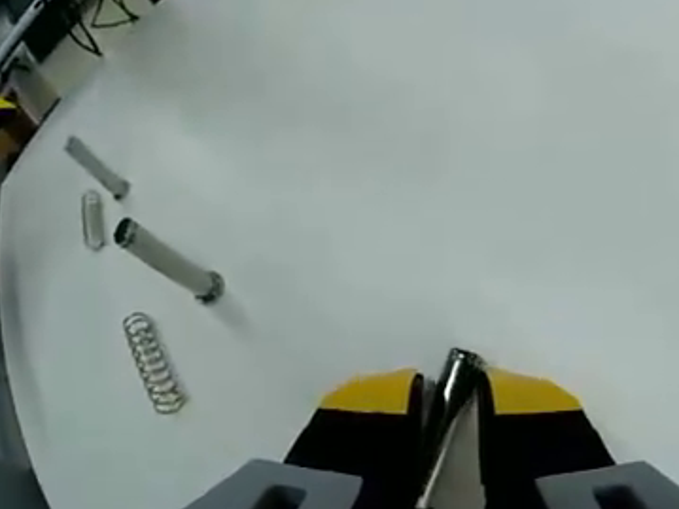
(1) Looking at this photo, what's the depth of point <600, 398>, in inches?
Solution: ~4.1 in
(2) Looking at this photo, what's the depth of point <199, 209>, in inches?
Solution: ~8.6 in
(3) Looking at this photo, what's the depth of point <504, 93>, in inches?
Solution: ~6.8 in
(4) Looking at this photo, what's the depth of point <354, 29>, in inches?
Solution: ~9.7 in
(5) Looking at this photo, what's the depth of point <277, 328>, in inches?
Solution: ~6.5 in
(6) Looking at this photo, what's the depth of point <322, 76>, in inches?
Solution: ~9.1 in
